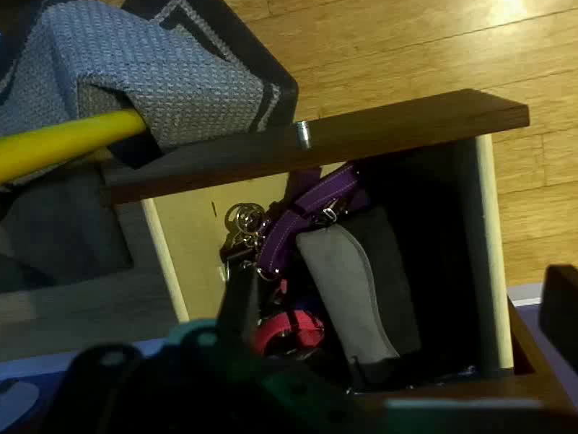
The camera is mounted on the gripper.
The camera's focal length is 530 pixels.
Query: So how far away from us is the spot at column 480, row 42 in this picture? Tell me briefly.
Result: Depth: 127 cm.
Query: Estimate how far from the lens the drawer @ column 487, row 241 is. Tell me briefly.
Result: Roughly 44 cm from the viewpoint.
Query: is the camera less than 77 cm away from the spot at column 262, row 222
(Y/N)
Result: Y
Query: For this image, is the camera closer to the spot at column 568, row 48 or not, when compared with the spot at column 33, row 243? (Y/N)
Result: Y
